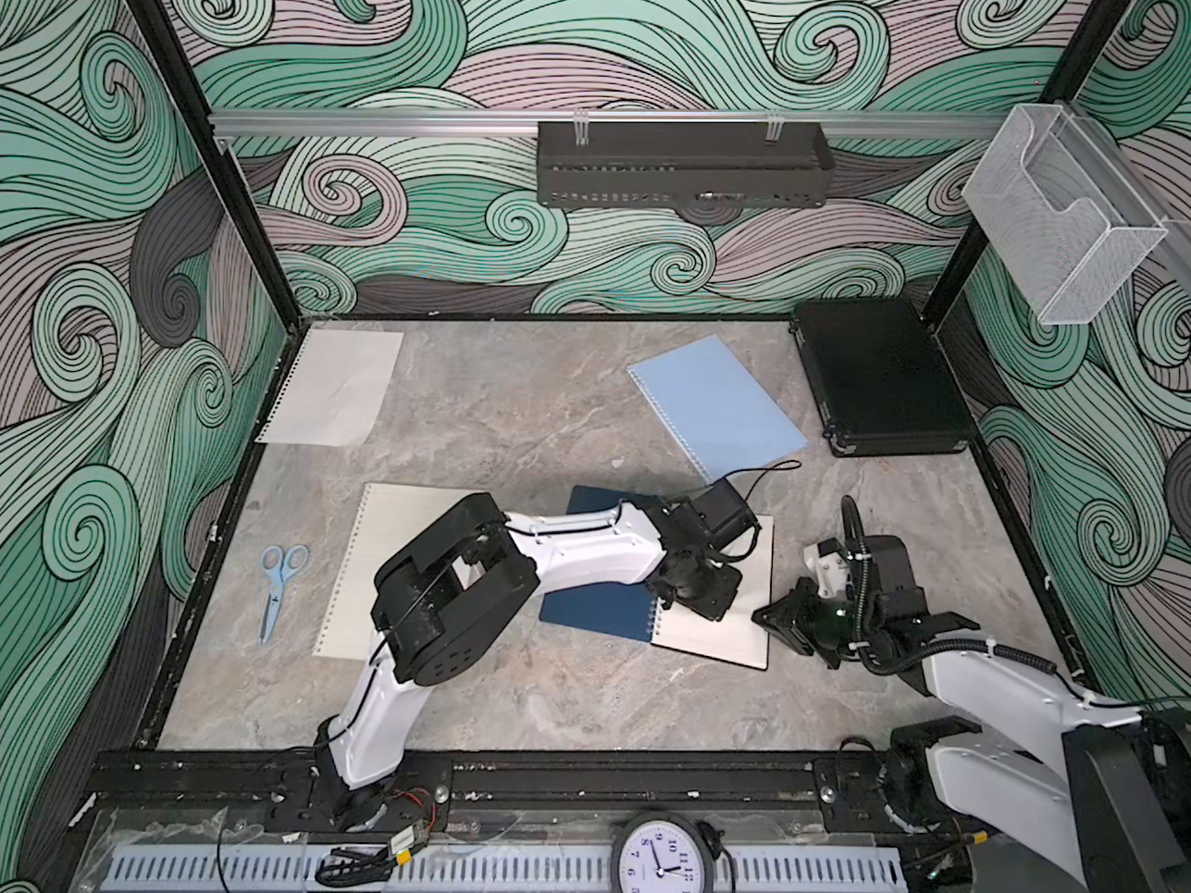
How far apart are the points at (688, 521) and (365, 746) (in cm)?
37.3
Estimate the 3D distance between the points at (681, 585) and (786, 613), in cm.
13.7
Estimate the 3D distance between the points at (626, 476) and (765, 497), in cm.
20.8
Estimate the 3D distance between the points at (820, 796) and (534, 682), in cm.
34.4
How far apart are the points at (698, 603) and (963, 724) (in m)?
0.283
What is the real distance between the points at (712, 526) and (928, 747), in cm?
28.4
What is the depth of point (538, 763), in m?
0.781
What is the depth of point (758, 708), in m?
0.814
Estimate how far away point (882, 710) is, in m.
0.811
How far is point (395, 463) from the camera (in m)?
1.039
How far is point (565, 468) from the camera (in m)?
1.038
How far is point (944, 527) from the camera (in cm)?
96.6
